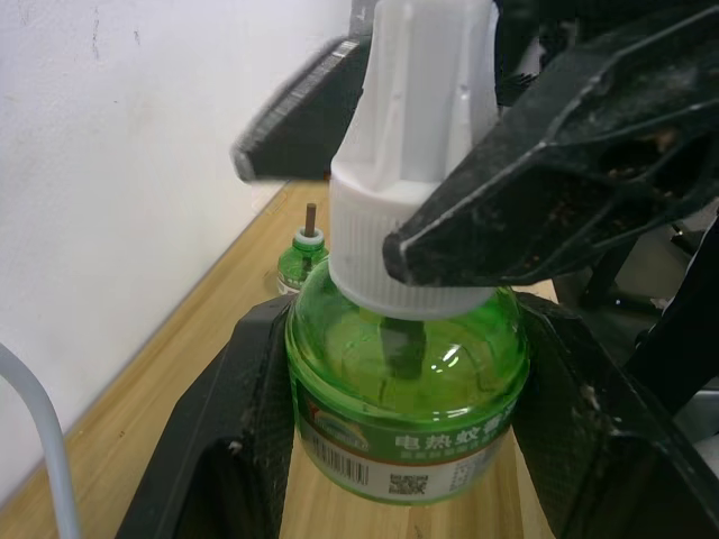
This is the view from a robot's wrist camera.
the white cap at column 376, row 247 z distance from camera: 0.06 m
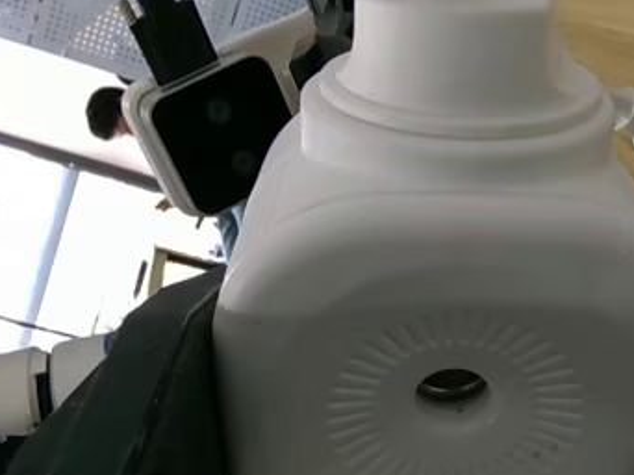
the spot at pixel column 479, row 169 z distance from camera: 0.07 m
